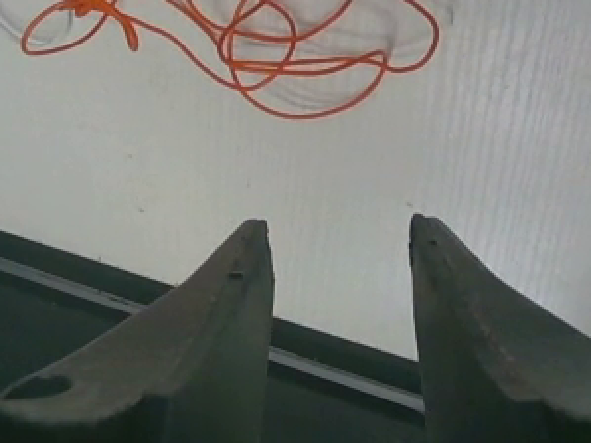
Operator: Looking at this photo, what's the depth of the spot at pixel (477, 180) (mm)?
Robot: About 301mm.
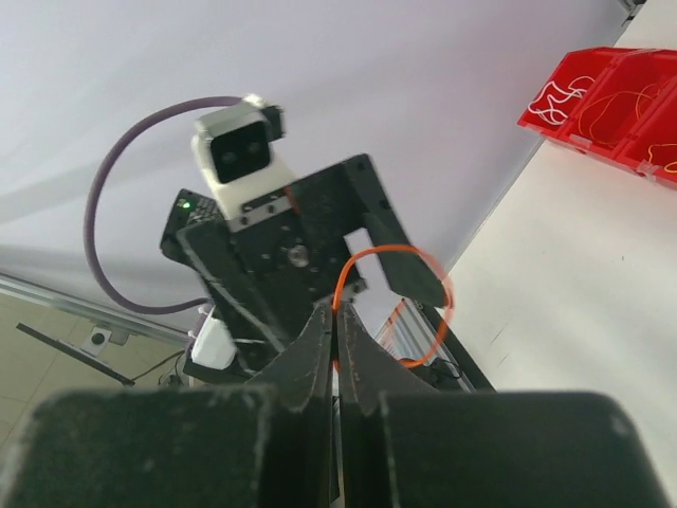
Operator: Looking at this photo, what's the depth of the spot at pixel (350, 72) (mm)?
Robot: About 723mm.
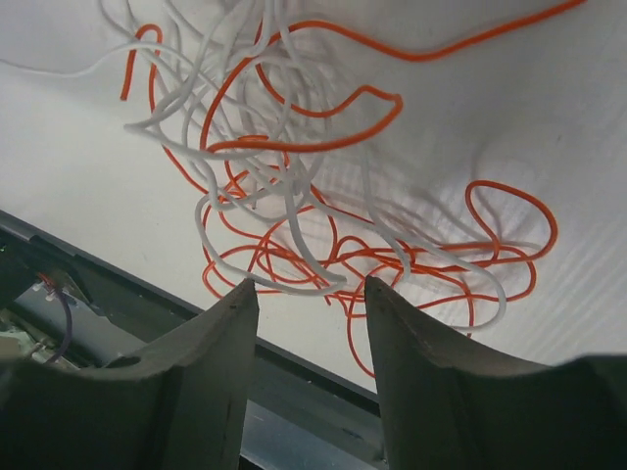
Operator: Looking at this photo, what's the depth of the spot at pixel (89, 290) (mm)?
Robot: About 446mm.
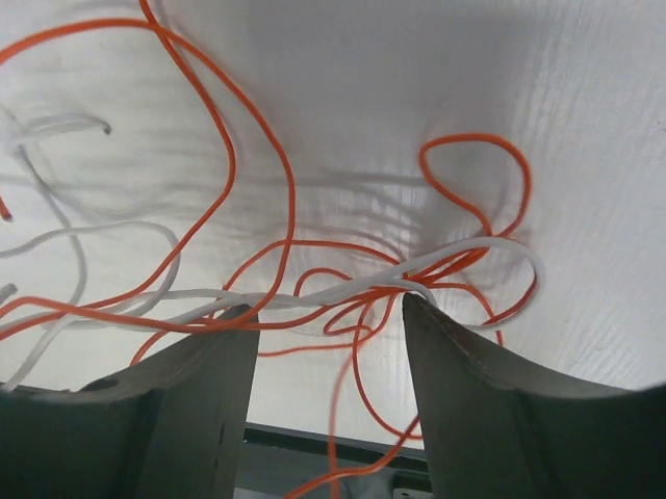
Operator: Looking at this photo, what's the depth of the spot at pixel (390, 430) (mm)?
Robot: About 249mm.
